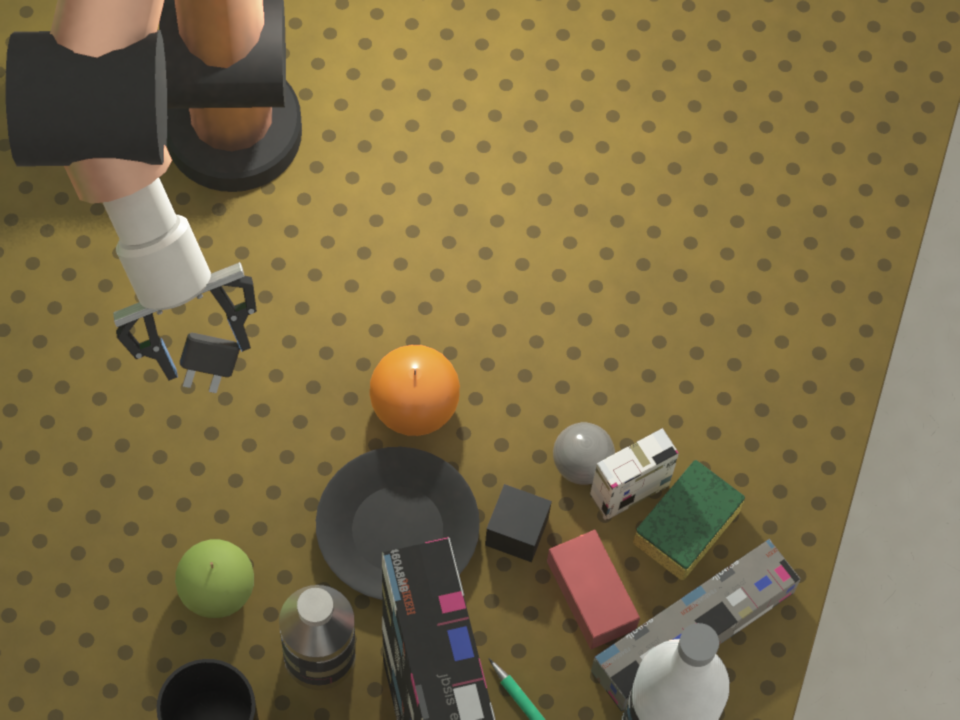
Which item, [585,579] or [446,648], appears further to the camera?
[585,579]

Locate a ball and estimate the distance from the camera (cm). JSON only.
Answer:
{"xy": [581, 451], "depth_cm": 216.7}

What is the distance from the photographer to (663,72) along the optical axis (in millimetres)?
2395

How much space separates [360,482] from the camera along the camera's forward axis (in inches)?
86.38

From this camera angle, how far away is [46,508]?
7.169 feet

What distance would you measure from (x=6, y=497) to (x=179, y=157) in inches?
14.52

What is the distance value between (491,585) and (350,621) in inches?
6.96

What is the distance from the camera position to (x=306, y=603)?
6.582 ft

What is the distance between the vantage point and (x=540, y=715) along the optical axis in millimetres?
2112

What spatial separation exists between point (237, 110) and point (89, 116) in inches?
18.21

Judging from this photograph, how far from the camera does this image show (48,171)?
232.6 cm

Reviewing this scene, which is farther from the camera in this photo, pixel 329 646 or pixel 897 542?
pixel 897 542

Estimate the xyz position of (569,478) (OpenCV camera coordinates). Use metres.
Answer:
(0.082, 0.108, 2.184)

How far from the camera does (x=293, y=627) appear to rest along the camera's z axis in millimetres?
2027

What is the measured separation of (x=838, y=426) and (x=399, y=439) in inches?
16.21

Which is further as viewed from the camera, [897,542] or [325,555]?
[897,542]

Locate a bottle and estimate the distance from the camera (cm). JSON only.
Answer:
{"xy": [680, 679], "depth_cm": 188.8}

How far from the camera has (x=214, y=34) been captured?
6.955ft

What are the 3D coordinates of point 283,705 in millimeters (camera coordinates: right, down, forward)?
(-174, 306, 2118)
